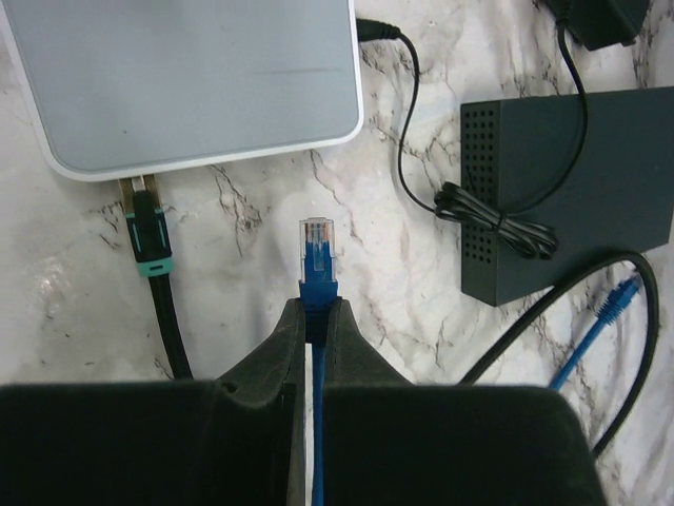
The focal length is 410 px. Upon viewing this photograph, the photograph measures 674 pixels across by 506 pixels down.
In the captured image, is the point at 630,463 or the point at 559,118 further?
the point at 630,463

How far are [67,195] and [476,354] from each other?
220mm

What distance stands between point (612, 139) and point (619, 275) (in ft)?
0.416

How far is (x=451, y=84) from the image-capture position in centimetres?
19.5

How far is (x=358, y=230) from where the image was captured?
19.0 cm

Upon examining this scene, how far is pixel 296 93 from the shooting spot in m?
0.140

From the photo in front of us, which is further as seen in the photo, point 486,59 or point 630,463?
point 630,463

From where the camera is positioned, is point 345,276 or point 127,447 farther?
point 345,276

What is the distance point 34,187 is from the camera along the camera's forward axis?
13.2cm

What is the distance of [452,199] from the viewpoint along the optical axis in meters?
0.182

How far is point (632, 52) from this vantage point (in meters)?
0.249

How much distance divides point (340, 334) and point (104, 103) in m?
0.093

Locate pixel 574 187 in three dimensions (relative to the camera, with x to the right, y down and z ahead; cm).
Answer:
(12.2, -3.5, 21.3)

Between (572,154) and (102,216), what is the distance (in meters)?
0.213

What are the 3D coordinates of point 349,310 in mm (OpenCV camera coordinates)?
(3, 17, 132)

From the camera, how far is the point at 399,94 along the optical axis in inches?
7.22

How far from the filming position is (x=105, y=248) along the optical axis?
0.145 m
